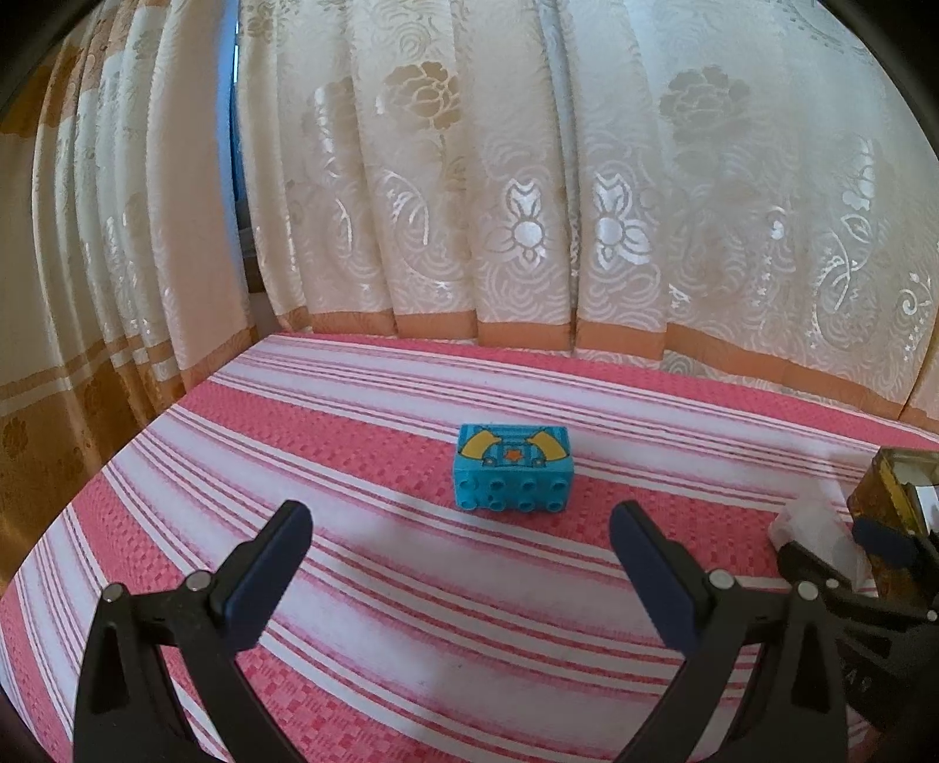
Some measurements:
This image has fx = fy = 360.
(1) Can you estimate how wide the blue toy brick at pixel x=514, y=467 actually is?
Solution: roughly 6.3 centimeters
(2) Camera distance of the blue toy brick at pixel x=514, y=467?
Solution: roughly 18.0 centimeters
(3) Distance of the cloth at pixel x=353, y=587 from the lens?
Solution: roughly 15.6 centimeters
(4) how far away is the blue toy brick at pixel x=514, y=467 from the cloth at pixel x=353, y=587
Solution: roughly 10.3 centimeters
